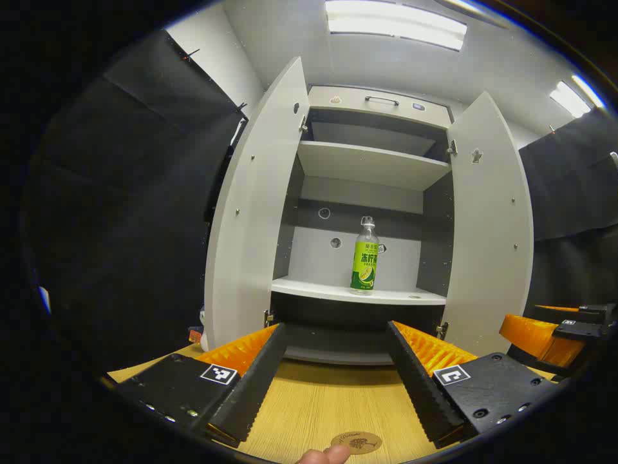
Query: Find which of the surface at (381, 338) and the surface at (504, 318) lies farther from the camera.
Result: surface at (381, 338)
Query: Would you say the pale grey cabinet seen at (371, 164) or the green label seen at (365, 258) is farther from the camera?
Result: pale grey cabinet
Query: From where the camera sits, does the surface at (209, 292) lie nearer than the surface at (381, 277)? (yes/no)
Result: yes
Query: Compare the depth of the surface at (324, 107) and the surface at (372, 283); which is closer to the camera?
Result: surface at (372, 283)
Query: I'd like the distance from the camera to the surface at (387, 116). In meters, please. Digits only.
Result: 0.526
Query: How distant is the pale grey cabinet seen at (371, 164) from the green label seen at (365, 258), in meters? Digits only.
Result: 0.343
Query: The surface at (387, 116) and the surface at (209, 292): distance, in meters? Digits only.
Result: 0.689
